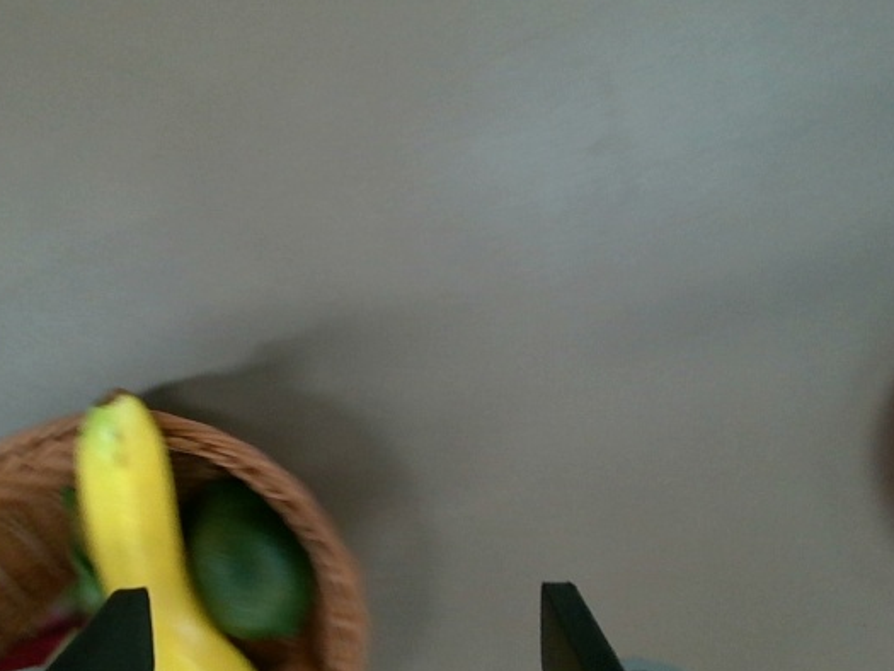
How wide is the green fruit, so I know how far to open the claw in millimeters?
Answer:
About 59 mm across.
Report the longest visible dimension of the green fruit. Give it in millimeters.
Answer:
93 mm or so.
How far does the camera sit from the banana in millimeters?
Answer:
Approximately 306 mm.
camera to the green fruit distance pls
Give it in millimeters.
Answer:
It's roughly 348 mm from the lens.
